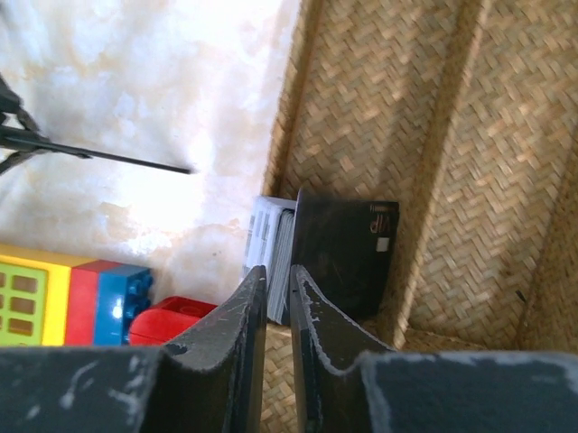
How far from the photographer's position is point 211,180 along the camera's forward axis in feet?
0.86

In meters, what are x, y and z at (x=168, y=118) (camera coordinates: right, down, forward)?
(-0.082, -0.066, 0.265)

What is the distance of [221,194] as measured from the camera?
10.35 inches

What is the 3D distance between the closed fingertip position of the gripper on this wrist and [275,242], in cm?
4.5

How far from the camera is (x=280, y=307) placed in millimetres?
196

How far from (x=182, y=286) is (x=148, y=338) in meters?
0.04

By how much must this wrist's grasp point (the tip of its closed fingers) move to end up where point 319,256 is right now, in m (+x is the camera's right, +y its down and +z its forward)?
(0.020, 0.000, 0.063)

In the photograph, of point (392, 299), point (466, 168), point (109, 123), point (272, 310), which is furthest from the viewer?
point (109, 123)

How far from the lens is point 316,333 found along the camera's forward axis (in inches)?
3.29

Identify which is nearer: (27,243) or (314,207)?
(314,207)

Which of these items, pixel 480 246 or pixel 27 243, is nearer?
pixel 480 246

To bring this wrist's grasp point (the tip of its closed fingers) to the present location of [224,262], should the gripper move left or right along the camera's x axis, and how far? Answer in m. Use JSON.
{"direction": "left", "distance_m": 0.040}

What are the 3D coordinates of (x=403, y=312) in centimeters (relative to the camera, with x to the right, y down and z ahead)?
(5.8, 4.9, 19.8)

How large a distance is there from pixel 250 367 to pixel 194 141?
20.1 centimetres

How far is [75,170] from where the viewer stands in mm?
274

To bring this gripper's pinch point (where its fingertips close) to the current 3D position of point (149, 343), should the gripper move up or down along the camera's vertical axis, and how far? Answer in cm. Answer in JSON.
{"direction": "down", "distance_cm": 5.7}

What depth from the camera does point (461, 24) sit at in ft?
0.73

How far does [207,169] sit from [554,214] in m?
0.22

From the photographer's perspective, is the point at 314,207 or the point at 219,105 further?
the point at 219,105

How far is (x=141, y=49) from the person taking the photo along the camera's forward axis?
0.867ft

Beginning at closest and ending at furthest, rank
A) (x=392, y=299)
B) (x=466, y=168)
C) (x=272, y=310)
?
(x=272, y=310), (x=392, y=299), (x=466, y=168)

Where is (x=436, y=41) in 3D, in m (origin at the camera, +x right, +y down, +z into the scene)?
(0.092, -0.110, 0.243)

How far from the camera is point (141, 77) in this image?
0.870 feet

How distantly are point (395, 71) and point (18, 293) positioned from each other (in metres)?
0.28

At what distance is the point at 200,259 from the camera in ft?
0.88

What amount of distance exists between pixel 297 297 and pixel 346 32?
7.79 inches

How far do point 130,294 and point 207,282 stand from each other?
4.9 cm
